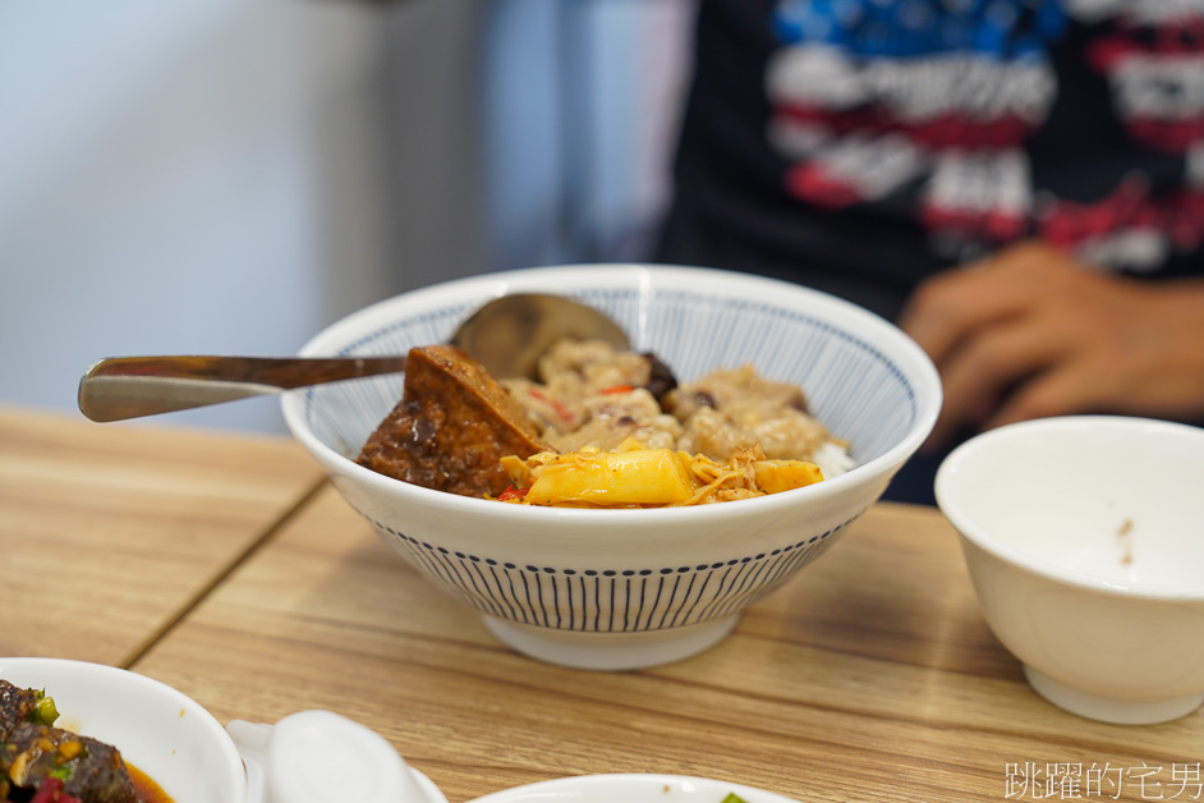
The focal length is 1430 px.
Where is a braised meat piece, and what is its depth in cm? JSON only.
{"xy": [451, 427], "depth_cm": 40.7}
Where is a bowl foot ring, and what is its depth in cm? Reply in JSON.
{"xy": [610, 645], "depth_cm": 40.6}
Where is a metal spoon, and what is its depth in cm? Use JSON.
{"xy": [247, 377], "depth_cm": 41.3}
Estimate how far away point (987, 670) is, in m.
0.412
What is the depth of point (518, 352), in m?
0.492
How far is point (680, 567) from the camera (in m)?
0.365
